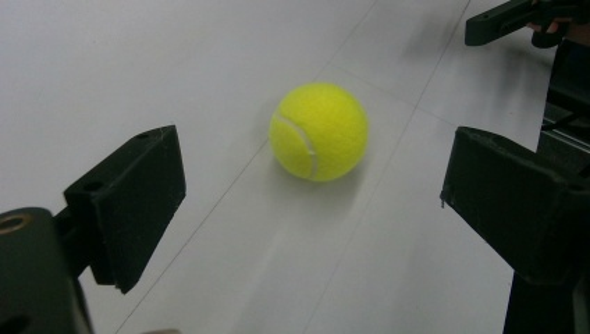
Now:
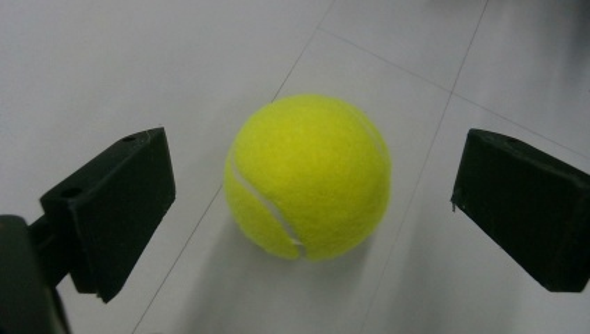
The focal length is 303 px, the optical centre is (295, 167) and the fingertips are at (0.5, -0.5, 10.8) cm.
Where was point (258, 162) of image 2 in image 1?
[293, 108]
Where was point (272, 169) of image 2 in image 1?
[302, 109]
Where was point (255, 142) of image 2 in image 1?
[291, 99]
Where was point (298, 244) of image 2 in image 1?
[312, 154]
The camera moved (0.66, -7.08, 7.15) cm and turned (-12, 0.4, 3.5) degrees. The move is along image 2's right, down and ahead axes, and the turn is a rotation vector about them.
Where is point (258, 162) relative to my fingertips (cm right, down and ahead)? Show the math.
Same point in image 1: (293, 108)
Lens distortion: small
Corrected for the turn = (293, 108) rotated by (12, -0.4, -3.5) degrees = (285, 39)
Shift in y = 39 - 162 = -123 px
Pixels from centre = 39 - 167 = -128 px
Depth = (focal length * move down - pixels from centre * move ahead) / shift = (303 * (-7.08) - (-128) * 7.15) / (-123) = (-2145.24 - (-915.2)) / (-123) = -1230.04 / (-123) = 10.0 cm
Right of the camera = (x - centre x) * depth / focal length = (258 - 295) * 10.0 / 303 = -1.2 cm
Down from the camera = (y - centre y) * depth / focal length = (162 - 167) * 10.0 / 303 = -0.2 cm
From the fingertips = (right, down, depth) - fingertips = (-1.2, -0.2, 10.0) - (0.5, -0.5, 10.8) = (-1.7, 0.3, -0.8) cm
Between the fingers? yes
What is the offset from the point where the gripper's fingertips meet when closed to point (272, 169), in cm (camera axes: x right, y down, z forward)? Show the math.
Same point in image 1: (302, 109)
Lens distortion: small
Corrected for the turn = (302, 109) rotated by (12, -0.4, -3.5) degrees = (294, 39)
Shift in y = 39 - 169 = -130 px
Pixels from centre = 39 - 167 = -128 px
Depth = (focal length * move down - pixels from centre * move ahead) / shift = (303 * (-7.08) - (-128) * 7.15) / (-130) = (-2145.24 - (-915.2)) / (-130) = -1230.04 / (-130) = 9.5 cm
Right of the camera = (x - centre x) * depth / focal length = (272 - 295) * 9.5 / 303 = -0.7 cm
Down from the camera = (y - centre y) * depth / focal length = (169 - 167) * 9.5 / 303 = 0.1 cm
From the fingertips = (right, down, depth) - fingertips = (-0.7, 0.1, 9.5) - (0.5, -0.5, 10.8) = (-1.2, 0.6, -1.3) cm
Between the fingers? yes
